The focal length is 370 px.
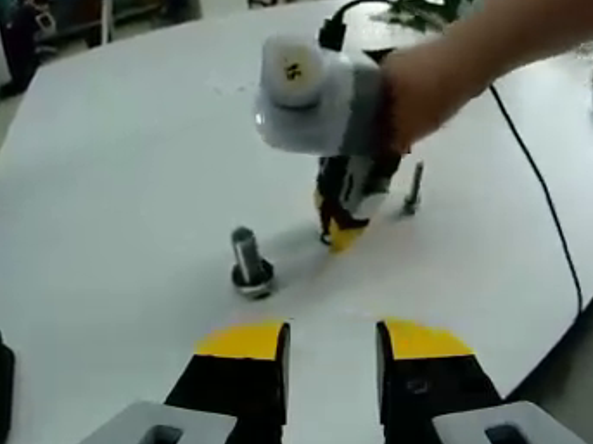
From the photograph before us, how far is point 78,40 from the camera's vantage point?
3.465m

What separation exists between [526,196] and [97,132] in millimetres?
646

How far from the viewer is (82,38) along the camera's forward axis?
345.8 centimetres

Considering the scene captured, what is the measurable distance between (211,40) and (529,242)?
83.4cm

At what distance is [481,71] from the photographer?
0.192 m

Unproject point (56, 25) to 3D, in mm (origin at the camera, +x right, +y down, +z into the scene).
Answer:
(-3193, -2333, 3459)

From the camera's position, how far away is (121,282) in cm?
33.2

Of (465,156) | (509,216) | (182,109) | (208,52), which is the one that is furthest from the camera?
(208,52)

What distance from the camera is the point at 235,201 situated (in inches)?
16.09

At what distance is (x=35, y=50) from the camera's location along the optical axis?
10.411 ft

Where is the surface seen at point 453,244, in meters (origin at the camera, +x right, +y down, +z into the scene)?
(0.156, 0.026, 0.344)

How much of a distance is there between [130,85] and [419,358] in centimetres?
75.7

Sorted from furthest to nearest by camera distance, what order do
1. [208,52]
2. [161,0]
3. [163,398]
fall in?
[161,0]
[208,52]
[163,398]

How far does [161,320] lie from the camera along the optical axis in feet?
0.996

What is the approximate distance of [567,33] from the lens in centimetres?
14.9

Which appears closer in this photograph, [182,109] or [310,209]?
[310,209]

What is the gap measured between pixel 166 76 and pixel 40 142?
29.4 cm

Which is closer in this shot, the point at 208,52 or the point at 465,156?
the point at 465,156

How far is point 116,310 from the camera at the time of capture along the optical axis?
0.310 metres

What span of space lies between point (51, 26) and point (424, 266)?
191.27 inches

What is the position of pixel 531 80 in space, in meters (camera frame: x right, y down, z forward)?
(0.497, -0.283, 0.614)

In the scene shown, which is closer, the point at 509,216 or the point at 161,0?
the point at 509,216

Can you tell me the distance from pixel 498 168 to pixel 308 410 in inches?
14.61
